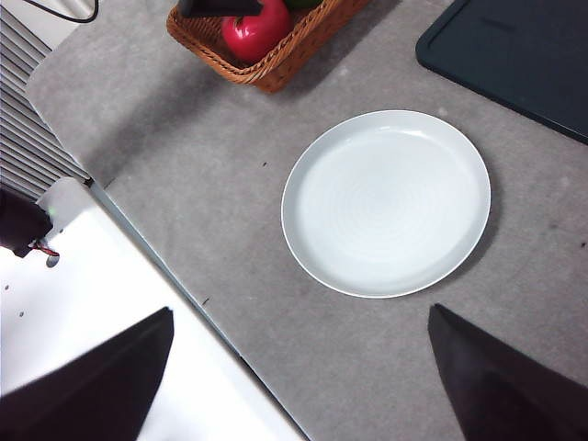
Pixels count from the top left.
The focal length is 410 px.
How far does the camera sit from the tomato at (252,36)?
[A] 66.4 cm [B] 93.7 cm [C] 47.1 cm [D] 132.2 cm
C
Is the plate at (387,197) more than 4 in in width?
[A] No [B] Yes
B
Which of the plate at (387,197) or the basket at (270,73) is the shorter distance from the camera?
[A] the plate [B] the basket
A
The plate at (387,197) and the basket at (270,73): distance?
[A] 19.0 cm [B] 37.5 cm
A
